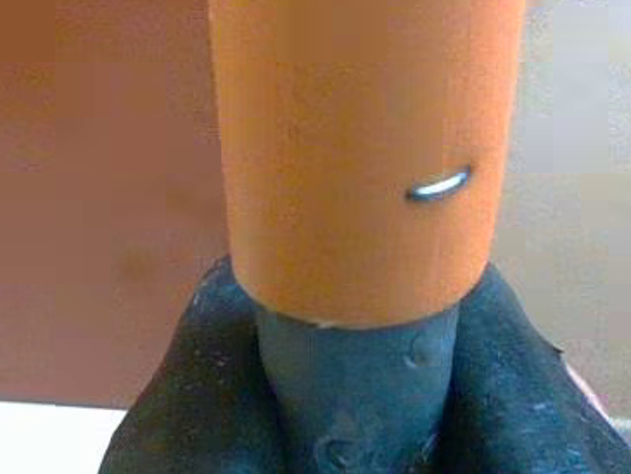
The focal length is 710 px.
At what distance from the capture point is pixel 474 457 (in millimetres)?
64

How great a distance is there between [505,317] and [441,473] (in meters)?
0.018

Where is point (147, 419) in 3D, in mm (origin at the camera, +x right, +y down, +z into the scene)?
(-15, 17, 64)

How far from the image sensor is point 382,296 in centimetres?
5.8

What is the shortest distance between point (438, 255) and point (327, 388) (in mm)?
16

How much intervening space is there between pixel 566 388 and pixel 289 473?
2.9 centimetres

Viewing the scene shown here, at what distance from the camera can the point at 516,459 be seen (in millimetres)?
60

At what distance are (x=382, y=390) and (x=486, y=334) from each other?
1.4 centimetres

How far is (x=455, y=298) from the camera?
62mm

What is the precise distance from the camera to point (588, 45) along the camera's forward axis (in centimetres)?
69.8

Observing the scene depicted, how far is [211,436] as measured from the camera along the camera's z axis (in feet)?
0.201

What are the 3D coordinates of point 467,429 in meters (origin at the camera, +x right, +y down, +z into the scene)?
(0.014, 0.018, 0.066)

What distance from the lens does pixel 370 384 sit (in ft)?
0.206

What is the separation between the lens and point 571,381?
0.069m

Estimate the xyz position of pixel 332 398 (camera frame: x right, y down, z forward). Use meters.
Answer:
(0.002, 0.015, 0.064)

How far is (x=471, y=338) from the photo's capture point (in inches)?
2.79

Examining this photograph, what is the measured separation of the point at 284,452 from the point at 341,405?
0.011 m
